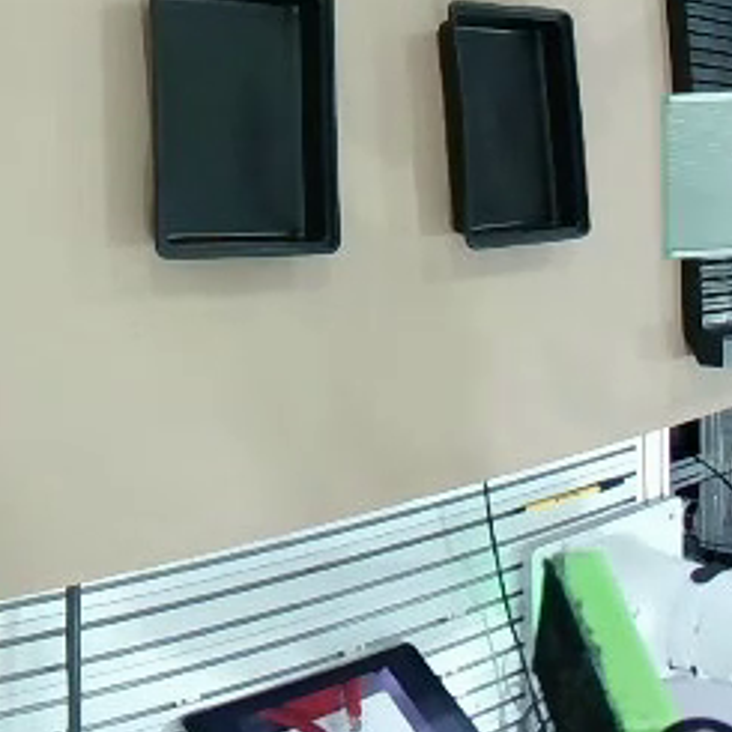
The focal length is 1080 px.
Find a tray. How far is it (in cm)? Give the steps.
Location: (237, 40)
Endpoints: (154, 113), (333, 106)
Span in pixels = sqrt((333 - 154)^2 + (113 - 106)^2) = 179 px
Physical span ≈ 12.6 cm
Depth = focal length * physical span / span in pixels = 1080 * 12.6 / 179 = 76.0 cm
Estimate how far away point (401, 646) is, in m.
0.96
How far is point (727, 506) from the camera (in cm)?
229.1
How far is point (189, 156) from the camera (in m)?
0.71
